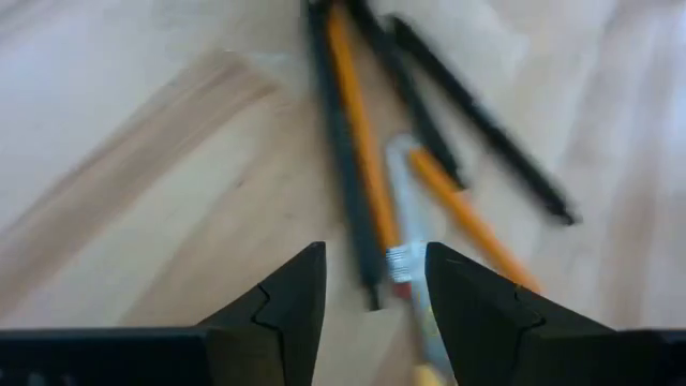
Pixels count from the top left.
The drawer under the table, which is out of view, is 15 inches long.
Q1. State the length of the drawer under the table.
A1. The drawer under the table is 15 inches long.

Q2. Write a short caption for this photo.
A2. Gripper above pen-like items on wood

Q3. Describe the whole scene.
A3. A blurry close-up shows several long, thin items, some dark, some orange and one pale, lying together on a light wooden surface with visible grain. Two black gripper fingers reach in from the bottom of the view.

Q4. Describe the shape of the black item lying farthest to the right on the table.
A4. Long, thin and straight

Q5. how far apart the pens at (x=341, y=161) and the surface at (x=57, y=217)
A5. 10.6 centimeters

